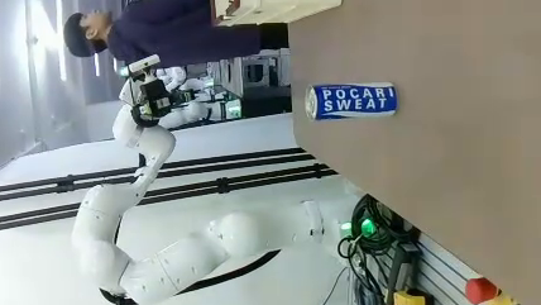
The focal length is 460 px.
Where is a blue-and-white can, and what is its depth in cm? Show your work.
Pixel: (335, 101)
Edges: (306, 103), (397, 98)
Size in the image = √((397 − 306)² + (103 − 98)²) = 91 px
Real size ≈ 13.8 cm
Depth = focal length × real size ÷ size in the image = 460 × 13.8 ÷ 91 = 69.8 cm
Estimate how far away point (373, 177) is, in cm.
78.5
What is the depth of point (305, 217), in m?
1.100
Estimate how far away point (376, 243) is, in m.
1.030
